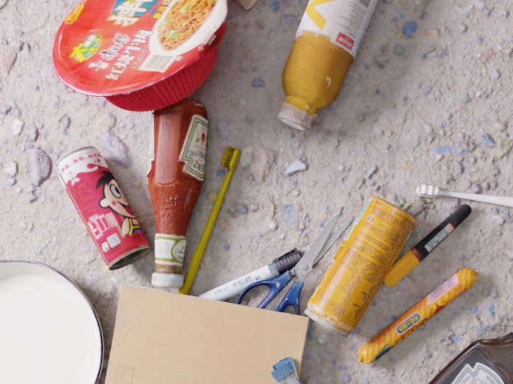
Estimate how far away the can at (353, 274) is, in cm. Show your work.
Edge pixels: (397, 206), (324, 327)
Physical size across the view ≈ 15.1 cm
Apparent size = sqrt((397 - 324)^2 + (327 - 206)^2) = 141 px
Focal length ≈ 680 px
Depth = focal length * physical size / apparent size = 680 * 15.1 / 141 = 72.8 cm
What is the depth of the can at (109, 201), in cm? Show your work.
Edge pixels: (72, 150), (133, 263)
Physical size across the view ≈ 14.3 cm
Apparent size = sqrt((133 - 72)^2 + (263 - 150)^2) = 128 px
Depth = focal length * physical size / apparent size = 680 * 14.3 / 128 = 76.0 cm
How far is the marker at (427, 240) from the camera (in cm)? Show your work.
Edge pixels: (384, 283), (470, 206)
Physical size across the view ≈ 12.5 cm
Apparent size = sqrt((470 - 384)^2 + (283 - 206)^2) = 115 px
Depth = focal length * physical size / apparent size = 680 * 12.5 / 115 = 73.9 cm
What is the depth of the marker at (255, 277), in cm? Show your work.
Edge pixels: (209, 299), (301, 254)
Physical size across the view ≈ 11.4 cm
Apparent size = sqrt((301 - 209)^2 + (299 - 254)^2) = 102 px
Depth = focal length * physical size / apparent size = 680 * 11.4 / 102 = 76.0 cm
